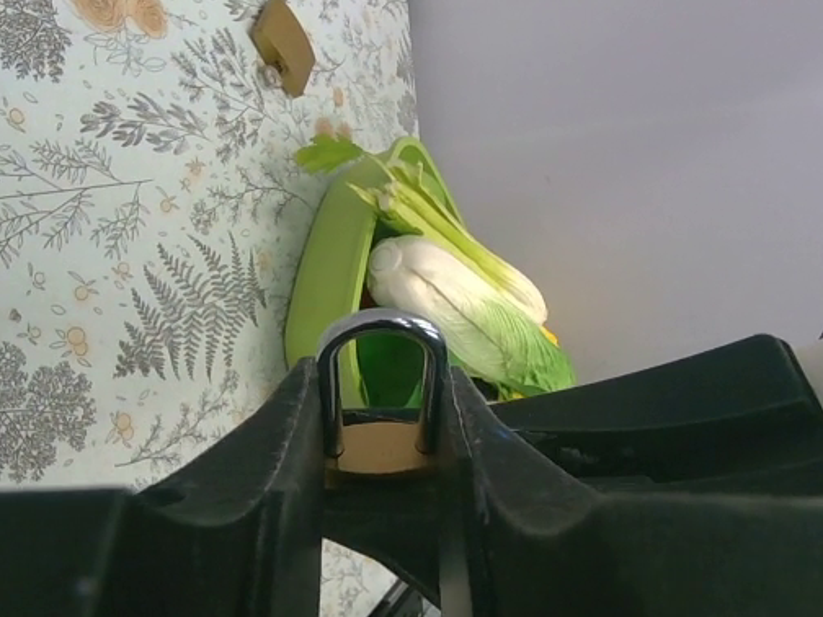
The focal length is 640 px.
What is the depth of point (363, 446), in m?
0.145
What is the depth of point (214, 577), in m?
0.050
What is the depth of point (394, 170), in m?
0.511
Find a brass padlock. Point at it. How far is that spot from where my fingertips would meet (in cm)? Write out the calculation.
Where the fingertips would meet: at (383, 377), depth ≈ 14.9 cm
Brass padlock: at (374, 448), depth ≈ 14.4 cm
Forward = object depth − fingertip depth = 14.4 − 14.9 = -0.5 cm
Right of the fingertips ≈ -0.2 cm
Down from the fingertips ≈ 1.5 cm
Straight-line distance = √(forward² + right² + down²) = √((-0.5)² + (-0.2)² + 1.5²) = 1.6 cm
